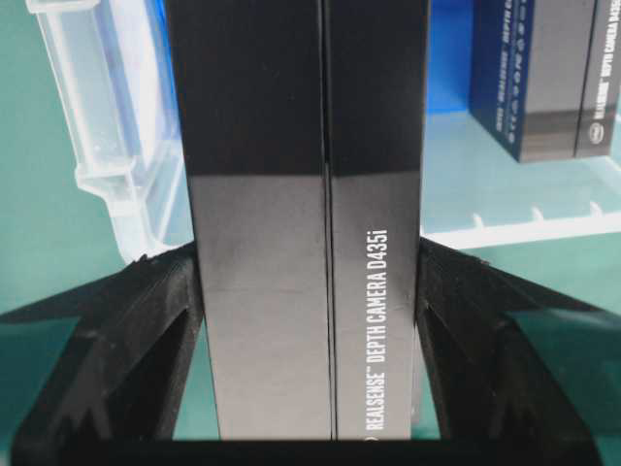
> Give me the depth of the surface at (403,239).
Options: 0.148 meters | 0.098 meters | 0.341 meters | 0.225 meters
0.148 meters
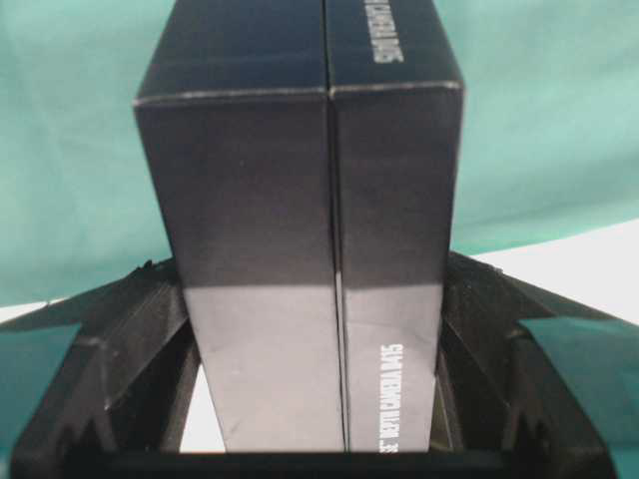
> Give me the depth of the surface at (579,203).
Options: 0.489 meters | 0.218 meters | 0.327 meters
0.489 meters
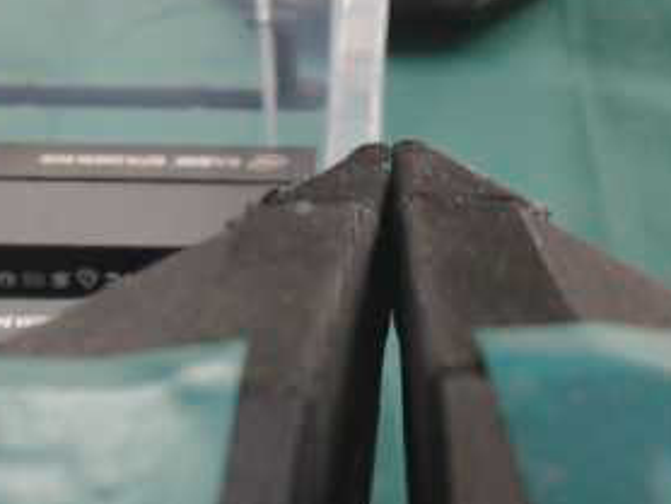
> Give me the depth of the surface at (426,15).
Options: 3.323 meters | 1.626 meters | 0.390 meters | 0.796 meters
0.796 meters
